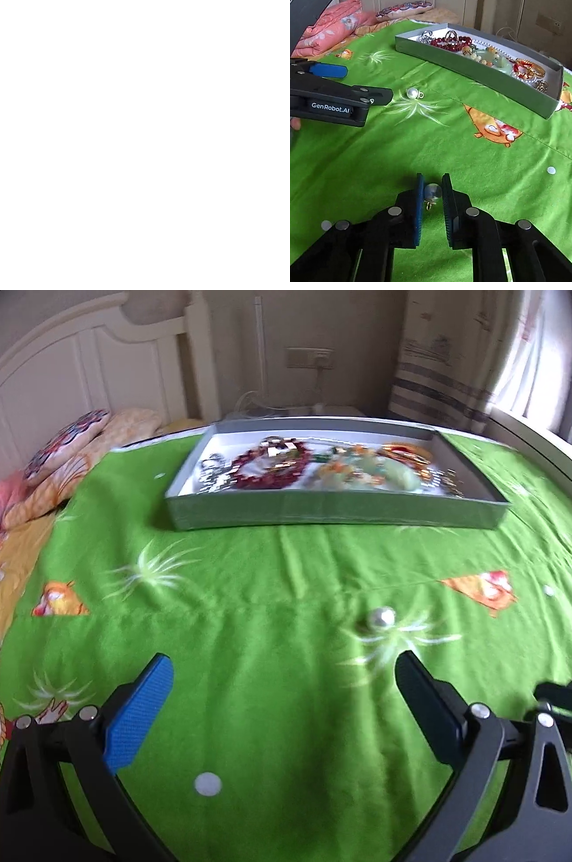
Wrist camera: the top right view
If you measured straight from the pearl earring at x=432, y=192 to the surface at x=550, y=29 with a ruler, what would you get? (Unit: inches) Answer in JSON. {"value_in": 43.7}
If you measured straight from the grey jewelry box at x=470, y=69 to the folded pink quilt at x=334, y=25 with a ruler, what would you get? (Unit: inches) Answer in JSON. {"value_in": 42.0}
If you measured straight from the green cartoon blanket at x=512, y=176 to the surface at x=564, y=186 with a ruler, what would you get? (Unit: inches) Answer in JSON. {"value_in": 2.4}
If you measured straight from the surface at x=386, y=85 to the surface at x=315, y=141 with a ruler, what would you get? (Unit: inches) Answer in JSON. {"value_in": 4.6}
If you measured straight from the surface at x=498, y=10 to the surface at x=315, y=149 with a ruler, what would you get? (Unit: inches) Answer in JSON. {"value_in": 45.2}
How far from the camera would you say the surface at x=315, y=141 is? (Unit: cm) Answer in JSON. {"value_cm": 15.6}
